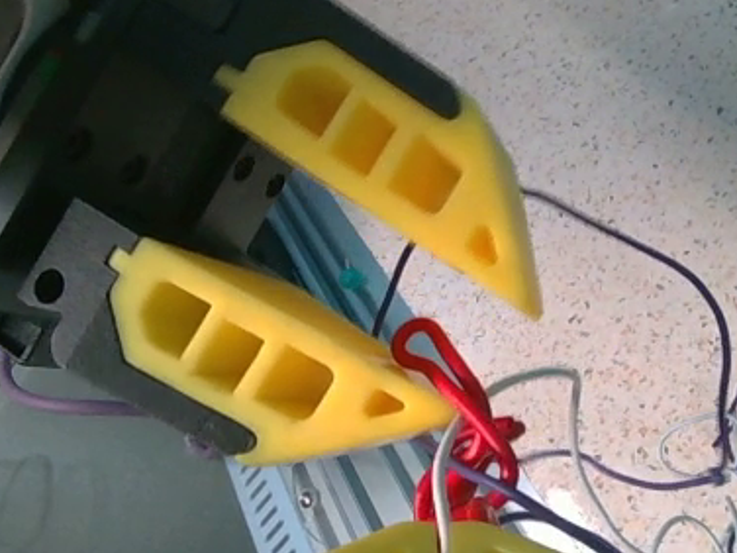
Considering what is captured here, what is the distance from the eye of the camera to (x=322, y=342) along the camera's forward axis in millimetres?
128

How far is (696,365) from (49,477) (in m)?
0.580

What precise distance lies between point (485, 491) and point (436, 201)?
51 millimetres

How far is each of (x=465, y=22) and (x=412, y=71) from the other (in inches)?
16.36

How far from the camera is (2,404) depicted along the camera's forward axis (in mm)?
822

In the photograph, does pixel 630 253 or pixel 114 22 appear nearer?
pixel 114 22

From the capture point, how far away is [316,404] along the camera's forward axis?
13.6cm

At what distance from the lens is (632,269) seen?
0.362 meters

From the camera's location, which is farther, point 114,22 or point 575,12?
point 575,12

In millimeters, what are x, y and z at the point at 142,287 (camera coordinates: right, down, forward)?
(-37, 2, 131)

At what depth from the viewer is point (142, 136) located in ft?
0.480

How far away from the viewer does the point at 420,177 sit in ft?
0.433

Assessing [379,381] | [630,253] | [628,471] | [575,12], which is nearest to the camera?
[379,381]

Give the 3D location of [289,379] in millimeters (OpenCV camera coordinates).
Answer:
(-13, 18, 133)

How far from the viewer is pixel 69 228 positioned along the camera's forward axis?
5.44 inches

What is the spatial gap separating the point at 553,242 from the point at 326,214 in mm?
197

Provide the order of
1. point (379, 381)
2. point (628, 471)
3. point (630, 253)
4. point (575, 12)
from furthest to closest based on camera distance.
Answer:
1. point (575, 12)
2. point (630, 253)
3. point (628, 471)
4. point (379, 381)

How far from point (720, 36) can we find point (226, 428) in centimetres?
34.6

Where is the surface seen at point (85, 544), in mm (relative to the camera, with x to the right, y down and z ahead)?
(-220, 209, 617)

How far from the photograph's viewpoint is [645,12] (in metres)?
0.409

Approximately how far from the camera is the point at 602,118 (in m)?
0.405

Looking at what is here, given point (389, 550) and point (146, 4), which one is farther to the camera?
point (146, 4)

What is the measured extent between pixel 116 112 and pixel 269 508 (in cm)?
38.2
